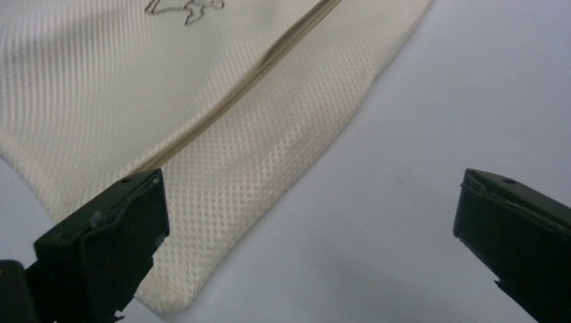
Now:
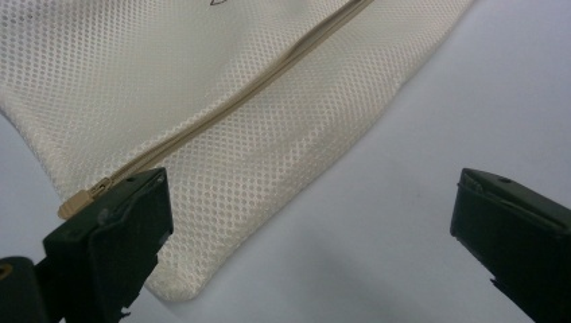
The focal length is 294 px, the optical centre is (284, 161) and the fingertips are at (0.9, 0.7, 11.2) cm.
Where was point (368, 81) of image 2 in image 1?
[341, 77]
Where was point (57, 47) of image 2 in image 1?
[42, 84]
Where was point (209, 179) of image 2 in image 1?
[192, 191]
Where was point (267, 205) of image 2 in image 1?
[251, 209]
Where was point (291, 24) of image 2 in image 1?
[263, 33]
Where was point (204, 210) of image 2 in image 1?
[189, 221]
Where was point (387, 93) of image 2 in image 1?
[361, 87]
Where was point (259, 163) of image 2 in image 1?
[240, 170]
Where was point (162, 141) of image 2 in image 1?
[146, 161]
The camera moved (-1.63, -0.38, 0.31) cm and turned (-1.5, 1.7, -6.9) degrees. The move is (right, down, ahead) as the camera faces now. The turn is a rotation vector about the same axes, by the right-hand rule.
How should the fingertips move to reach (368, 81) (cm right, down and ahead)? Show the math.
Match in image 1: (341, 77)
Lens distortion: small
Corrected for the turn = (341, 77) rotated by (1.5, -1.7, 6.9) degrees = (343, 76)
Disparity in x = 343 - 368 = -25 px
Pixels from centre = 343 - 284 = 59 px
Depth = (focal length * move right - pixels from centre * move ahead) / disparity = (294 * (-1.63) - 59 * 0.31) / (-25) = (-479.22 - 18.29) / (-25) = -497.51 / (-25) = 19.9 cm
Right of the camera = (x - centre x) * depth / focal length = (368 - 284) * 19.9 / 294 = 5.7 cm
Down from the camera = (y - centre y) * depth / focal length = (81 - 161) * 19.9 / 294 = -5.4 cm
From the fingertips = (right, down, depth) - fingertips = (5.7, -5.4, 19.9) - (0.9, 0.7, 11.2) = (4.8, -6.1, 8.7) cm
Is that point where the fingertips would close? no
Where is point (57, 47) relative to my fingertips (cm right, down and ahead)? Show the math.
Match in image 1: (42, 84)
Lens distortion: small
Corrected for the turn = (42, 84) rotated by (1.5, -1.7, 6.9) degrees = (37, 44)
Disparity in x = 37 - 57 = -20 px
Pixels from centre = 37 - 284 = -247 px
Depth = (focal length * move right - pixels from centre * move ahead) / disparity = (294 * (-1.63) - (-247) * 0.31) / (-20) = (-479.22 - (-76.57)) / (-20) = -402.65 / (-20) = 20.1 cm
Right of the camera ≈ -15.8 cm
Down from the camera ≈ -7.9 cm
From the fingertips = (right, down, depth) - fingertips = (-15.8, -7.9, 20.1) - (0.9, 0.7, 11.2) = (-16.7, -8.6, 8.9) cm
Is that point where the fingertips would close? no
